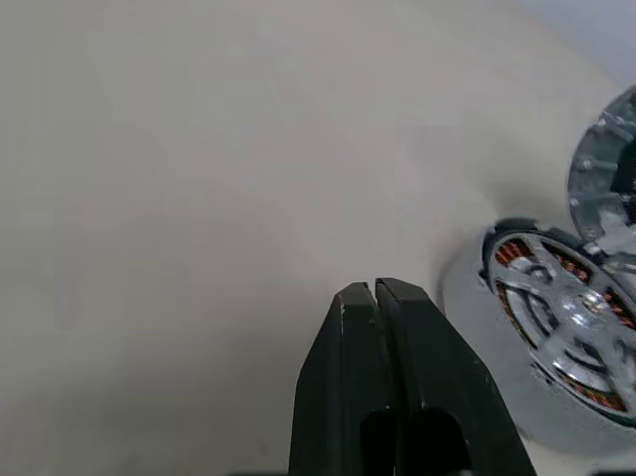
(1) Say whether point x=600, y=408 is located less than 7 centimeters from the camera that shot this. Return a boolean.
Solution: False
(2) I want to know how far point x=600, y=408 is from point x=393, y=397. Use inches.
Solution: 4.0 inches.
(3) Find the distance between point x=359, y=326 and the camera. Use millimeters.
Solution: 75 millimeters.
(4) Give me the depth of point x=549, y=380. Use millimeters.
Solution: 125 millimeters.
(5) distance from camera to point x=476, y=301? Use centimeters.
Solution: 14.5 centimeters.
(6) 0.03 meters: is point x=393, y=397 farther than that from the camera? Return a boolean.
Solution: True
